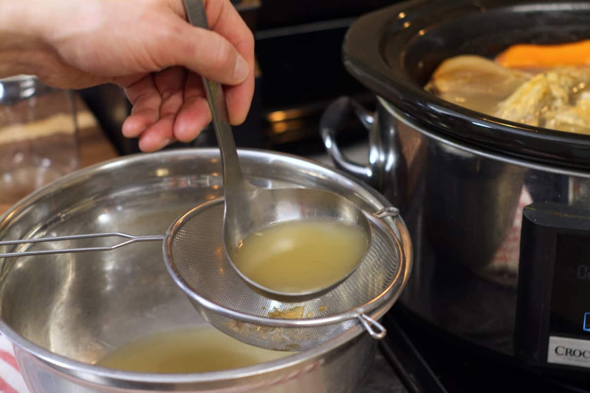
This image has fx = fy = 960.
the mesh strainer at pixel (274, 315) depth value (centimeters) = 59.7
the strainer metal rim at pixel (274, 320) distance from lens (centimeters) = 51.8
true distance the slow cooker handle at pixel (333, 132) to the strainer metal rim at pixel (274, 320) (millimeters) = 240
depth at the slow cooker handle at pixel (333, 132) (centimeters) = 72.5
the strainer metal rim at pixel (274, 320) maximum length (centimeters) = 13.0
